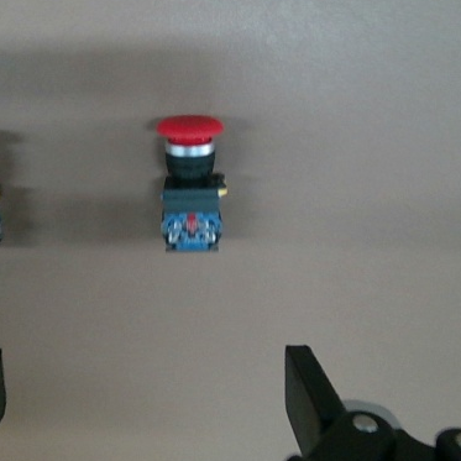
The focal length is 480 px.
Would the gripper fingertips undershoot the red button at <190, 186> given a forward move of 80 millimeters? Reply YES or NO.
Answer: YES
Which horizontal direction in the frame should the gripper slide to get away from the red button at <190, 186>?
Answer: Left
which way vertically in the image should the gripper go to back away from the red button at <190, 186>, down or up?
Answer: Down
